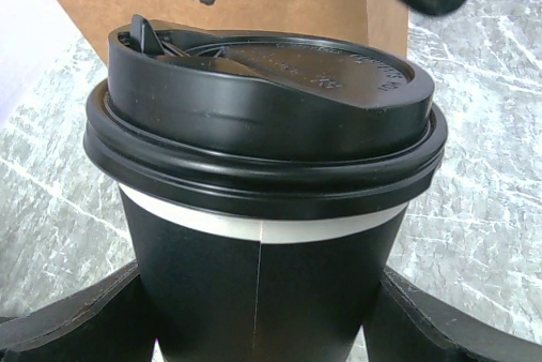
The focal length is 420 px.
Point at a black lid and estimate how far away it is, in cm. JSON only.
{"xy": [202, 115], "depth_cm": 7.1}
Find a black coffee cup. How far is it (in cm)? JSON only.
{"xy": [268, 156], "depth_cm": 7.2}
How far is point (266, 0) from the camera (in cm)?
25.9
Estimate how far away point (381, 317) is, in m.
0.119
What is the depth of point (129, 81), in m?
0.077
